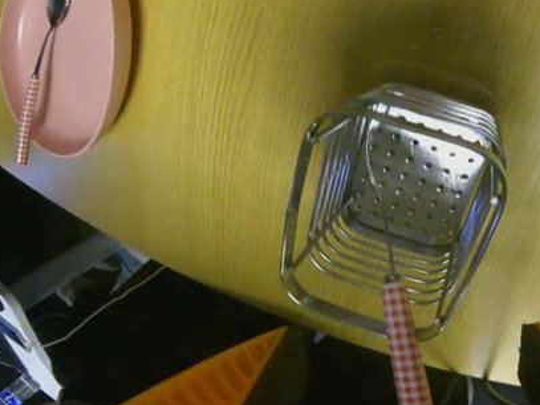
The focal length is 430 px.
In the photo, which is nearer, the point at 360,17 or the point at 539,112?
the point at 539,112

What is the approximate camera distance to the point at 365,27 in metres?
0.220

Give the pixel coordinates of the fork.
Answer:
[409, 361]

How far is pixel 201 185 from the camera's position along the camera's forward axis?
0.328m

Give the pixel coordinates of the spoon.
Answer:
[40, 56]

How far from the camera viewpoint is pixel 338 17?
0.225m

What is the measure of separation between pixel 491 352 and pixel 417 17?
267 millimetres

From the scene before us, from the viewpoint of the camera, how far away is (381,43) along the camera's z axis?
0.219m

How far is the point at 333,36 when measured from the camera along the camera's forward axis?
9.11 inches

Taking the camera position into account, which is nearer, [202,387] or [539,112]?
[202,387]

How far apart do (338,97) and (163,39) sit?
0.470 feet

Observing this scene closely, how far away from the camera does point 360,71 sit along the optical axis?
0.762 feet

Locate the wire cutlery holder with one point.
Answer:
(312, 209)

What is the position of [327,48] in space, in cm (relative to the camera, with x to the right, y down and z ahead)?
(2.9, -10.1, 23.6)

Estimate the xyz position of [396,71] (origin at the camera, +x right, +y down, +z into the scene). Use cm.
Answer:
(6.7, -8.4, 22.3)

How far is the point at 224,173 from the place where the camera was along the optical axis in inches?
12.28

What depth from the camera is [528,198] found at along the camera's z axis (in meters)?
0.215

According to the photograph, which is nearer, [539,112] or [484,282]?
[539,112]

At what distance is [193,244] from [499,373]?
0.272 meters

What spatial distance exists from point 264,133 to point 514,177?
0.159 m
